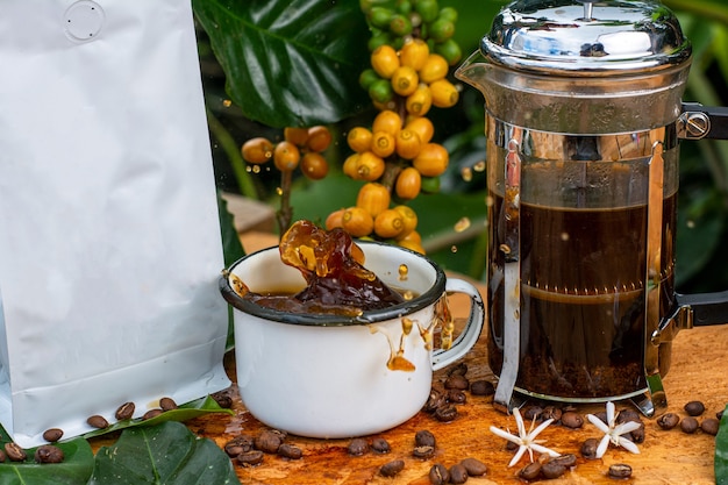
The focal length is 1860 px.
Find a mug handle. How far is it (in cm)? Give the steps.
Pixel: (469, 328)
Edge pixels: (449, 364), (472, 285)
Span in pixels = √((472 − 449)² + (364 − 285)²) = 82 px
Real span ≈ 3.5 cm
Distance = focal length × real span / span in pixels = 1860 × 3.5 / 82 = 79.4 cm
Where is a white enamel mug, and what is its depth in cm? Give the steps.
Pixel: (341, 347)
Edge pixels: (236, 365), (480, 326)
Span in pixels = √((480 − 236)² + (365 − 326)²) = 247 px
Real span ≈ 9.8 cm
Distance = focal length × real span / span in pixels = 1860 × 9.8 / 247 = 73.8 cm
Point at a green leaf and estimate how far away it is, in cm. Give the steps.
Pixel: (168, 416)
Edge pixels: (84, 435), (230, 409)
Span in pixels = √((230 − 84)² + (435 − 409)²) = 148 px
Real span ≈ 6.0 cm
Distance = focal length × real span / span in pixels = 1860 × 6.0 / 148 = 75.4 cm
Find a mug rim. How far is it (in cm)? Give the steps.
Pixel: (328, 318)
Edge pixels: (228, 301), (444, 290)
Span in pixels = √((444 − 228)² + (301 − 290)²) = 216 px
Real span ≈ 8.5 cm
Distance = focal length × real span / span in pixels = 1860 × 8.5 / 216 = 73.2 cm
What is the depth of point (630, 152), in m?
0.728
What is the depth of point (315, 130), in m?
0.868
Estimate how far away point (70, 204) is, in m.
0.721
